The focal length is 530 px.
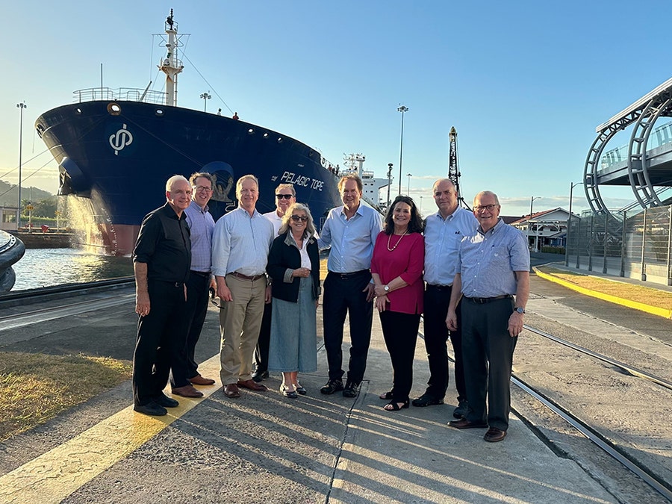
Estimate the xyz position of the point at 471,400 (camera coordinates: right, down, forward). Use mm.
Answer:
(913, 1008, 3649)

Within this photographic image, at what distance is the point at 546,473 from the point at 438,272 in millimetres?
1512

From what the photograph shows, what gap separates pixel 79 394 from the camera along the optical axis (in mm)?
3757

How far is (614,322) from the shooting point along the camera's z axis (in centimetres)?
911

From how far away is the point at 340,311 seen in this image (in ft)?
14.0

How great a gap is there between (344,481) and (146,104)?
21081 millimetres

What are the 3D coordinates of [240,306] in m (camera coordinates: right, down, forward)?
(-0.76, 0.43, 4.15)

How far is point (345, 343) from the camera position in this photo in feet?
21.1

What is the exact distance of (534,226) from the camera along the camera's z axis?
72.5 meters

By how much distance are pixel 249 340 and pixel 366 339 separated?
0.96m

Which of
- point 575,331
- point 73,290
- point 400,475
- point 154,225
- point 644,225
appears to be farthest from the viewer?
point 644,225

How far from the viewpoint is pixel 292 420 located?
364 cm

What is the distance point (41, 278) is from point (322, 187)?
16991 mm

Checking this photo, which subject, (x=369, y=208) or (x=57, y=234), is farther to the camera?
(x=57, y=234)

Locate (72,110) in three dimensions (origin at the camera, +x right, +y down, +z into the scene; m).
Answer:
(-11.31, -6.05, 21.82)

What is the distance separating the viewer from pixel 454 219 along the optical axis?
13.4 ft

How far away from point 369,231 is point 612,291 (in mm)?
11296

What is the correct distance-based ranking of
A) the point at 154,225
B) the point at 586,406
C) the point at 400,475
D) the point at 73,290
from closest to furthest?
the point at 400,475 → the point at 154,225 → the point at 586,406 → the point at 73,290

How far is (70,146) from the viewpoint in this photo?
2295 centimetres

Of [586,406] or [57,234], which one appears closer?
[586,406]

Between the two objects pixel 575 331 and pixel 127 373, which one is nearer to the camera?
pixel 127 373

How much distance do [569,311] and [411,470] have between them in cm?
865

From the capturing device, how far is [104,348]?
5.49 metres
